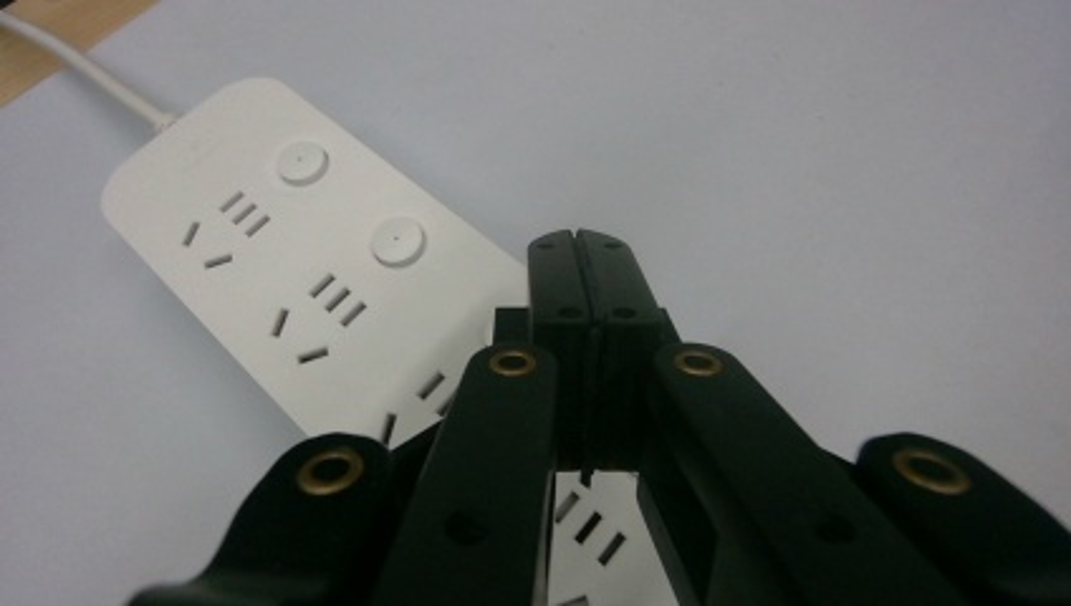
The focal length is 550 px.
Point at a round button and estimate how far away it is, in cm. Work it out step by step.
Pixel: (400, 238)
Edges: (372, 242), (423, 242)
Span in the image = 423 - 372 = 51 px
Physical span ≈ 1.4 cm
Distance from the camera = focal length × physical span / span in the image = 550 × 1.4 / 51 = 15.1 cm
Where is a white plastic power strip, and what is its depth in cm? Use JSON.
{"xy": [339, 281], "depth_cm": 14.8}
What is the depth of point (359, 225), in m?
0.15
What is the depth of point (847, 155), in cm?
19.1
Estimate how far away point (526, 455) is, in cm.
6.1
